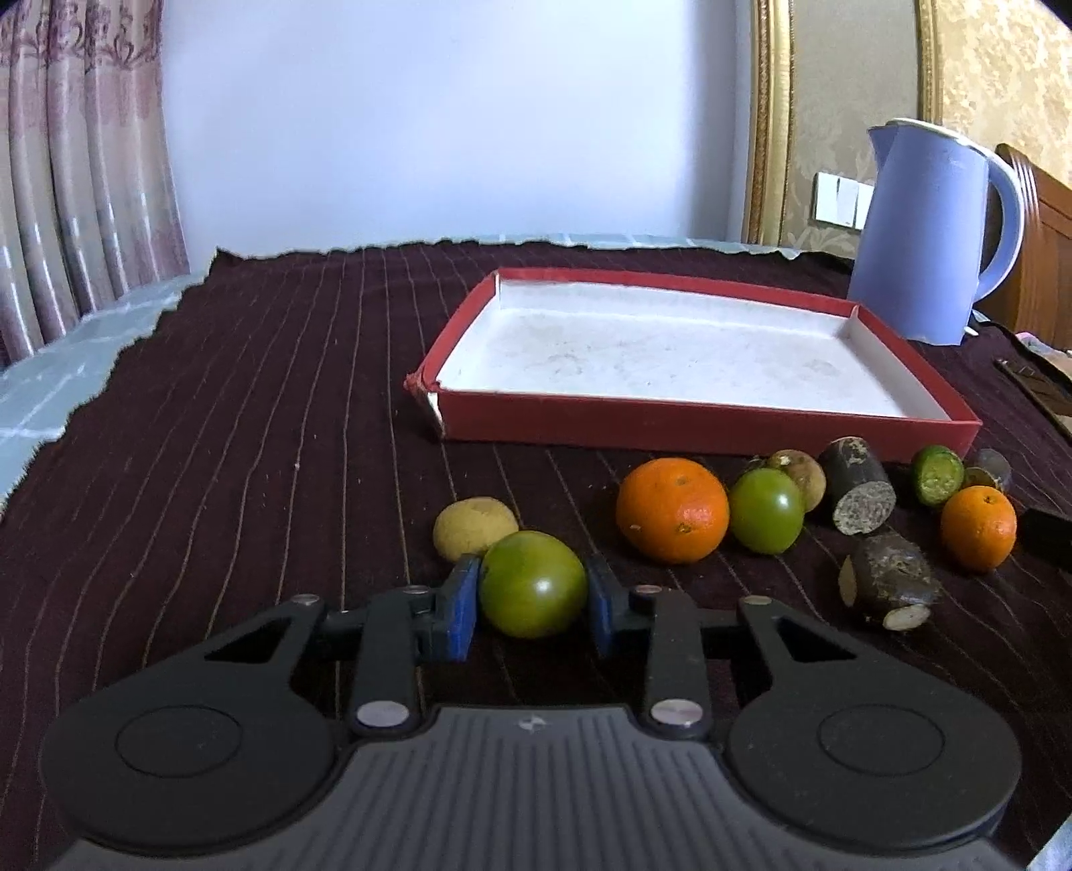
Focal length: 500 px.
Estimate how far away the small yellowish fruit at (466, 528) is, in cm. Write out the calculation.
Physical size ≈ 3.1 cm
Edges: (432, 538), (514, 515)
Size in the image = sqrt((514 - 432)^2 + (538 - 515)^2) = 85 px
Depth = focal length * physical size / size in the image = 500 * 3.1 / 85 = 18.2 cm
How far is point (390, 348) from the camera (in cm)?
34.5
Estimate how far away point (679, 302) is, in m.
0.38
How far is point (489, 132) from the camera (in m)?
0.79
